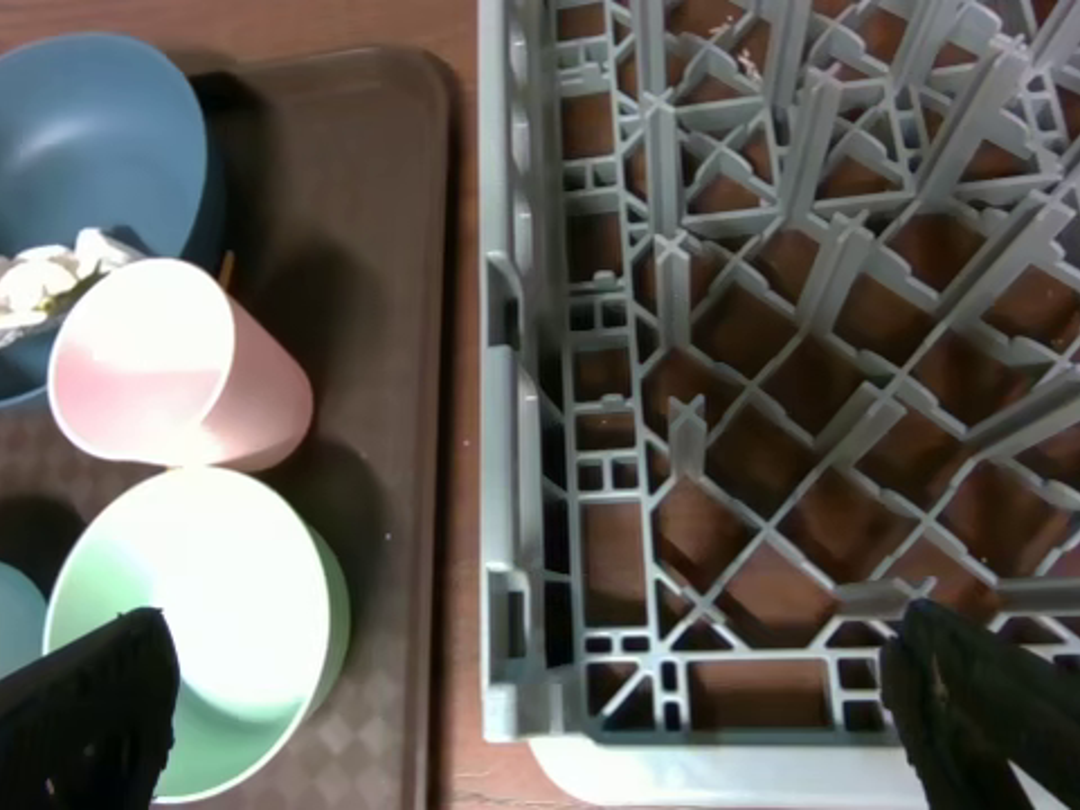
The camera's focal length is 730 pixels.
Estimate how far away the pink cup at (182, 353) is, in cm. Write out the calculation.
True size ≈ 7.5 cm
Endpoints: (176, 465), (187, 263)
Size in pixels = √((187 - 176)² + (465 - 263)²) = 202 px
Distance from the camera = focal length · true size / size in pixels = 730 · 7.5 / 202 = 27.1 cm
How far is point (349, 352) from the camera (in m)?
0.341
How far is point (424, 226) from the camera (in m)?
0.352
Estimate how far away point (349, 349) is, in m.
0.341
